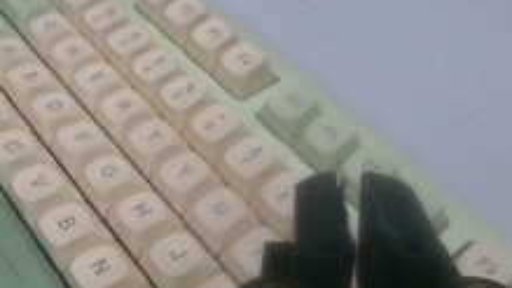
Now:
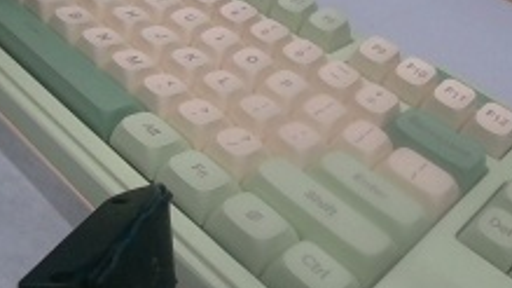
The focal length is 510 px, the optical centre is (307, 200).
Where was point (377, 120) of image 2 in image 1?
out of view
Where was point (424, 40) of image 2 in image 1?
out of view
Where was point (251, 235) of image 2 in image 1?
out of view
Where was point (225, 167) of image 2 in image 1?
out of view
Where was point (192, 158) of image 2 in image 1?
out of view
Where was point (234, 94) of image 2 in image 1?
out of view
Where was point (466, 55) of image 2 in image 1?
out of view
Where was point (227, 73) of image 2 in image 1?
out of view
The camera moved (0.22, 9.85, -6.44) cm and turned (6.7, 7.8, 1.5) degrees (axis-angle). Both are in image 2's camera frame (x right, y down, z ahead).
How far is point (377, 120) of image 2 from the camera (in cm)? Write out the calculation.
In image 1: out of view, so can't triangulate
Depth by eye ≈ 18.9 cm
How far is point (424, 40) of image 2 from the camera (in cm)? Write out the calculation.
In image 1: out of view, so can't triangulate
Depth by eye ≈ 32.1 cm
